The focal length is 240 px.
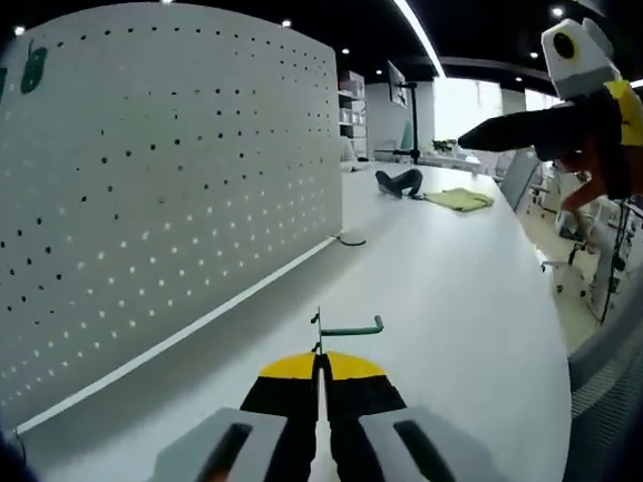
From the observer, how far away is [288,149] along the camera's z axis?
306 millimetres

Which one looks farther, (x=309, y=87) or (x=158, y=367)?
(x=309, y=87)

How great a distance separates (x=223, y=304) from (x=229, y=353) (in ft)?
0.286

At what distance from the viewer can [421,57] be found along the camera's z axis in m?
3.389

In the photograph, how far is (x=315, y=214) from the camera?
1.290ft

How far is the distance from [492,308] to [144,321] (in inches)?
16.05

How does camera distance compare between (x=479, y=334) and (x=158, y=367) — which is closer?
(x=158, y=367)

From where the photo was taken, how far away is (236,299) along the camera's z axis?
11.49 inches

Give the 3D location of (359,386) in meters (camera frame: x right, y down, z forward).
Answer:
(0.013, 0.050, 0.070)

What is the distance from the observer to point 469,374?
16.3cm

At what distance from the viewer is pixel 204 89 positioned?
18.3 cm

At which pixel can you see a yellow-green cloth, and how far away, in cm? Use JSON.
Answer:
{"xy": [458, 199], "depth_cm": 67.4}

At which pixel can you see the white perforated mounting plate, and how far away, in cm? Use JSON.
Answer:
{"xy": [155, 182], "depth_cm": 17.3}

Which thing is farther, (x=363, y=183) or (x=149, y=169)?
(x=363, y=183)

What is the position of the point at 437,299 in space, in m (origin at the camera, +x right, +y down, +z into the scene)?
(0.149, 0.075, 0.271)

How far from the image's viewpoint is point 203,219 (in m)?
0.227

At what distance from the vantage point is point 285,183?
0.318 m

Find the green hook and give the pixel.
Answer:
(347,331)

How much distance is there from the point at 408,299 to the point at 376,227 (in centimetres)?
25.1

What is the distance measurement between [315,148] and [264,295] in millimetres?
235
